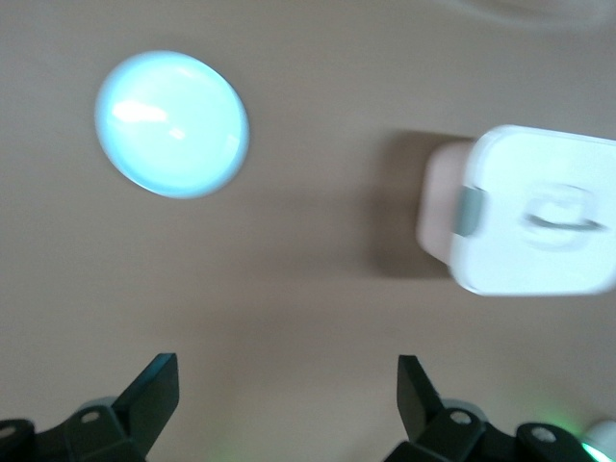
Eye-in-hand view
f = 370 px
Quick one: depth of the surface at (199, 333)?

0.595 metres

How much is the distance from the surface at (115, 16) to the surface at (177, 68)?

0.095 metres

If you stretched a string from the surface at (176, 294) straight to the surface at (169, 237), how long would it be?

0.090 metres

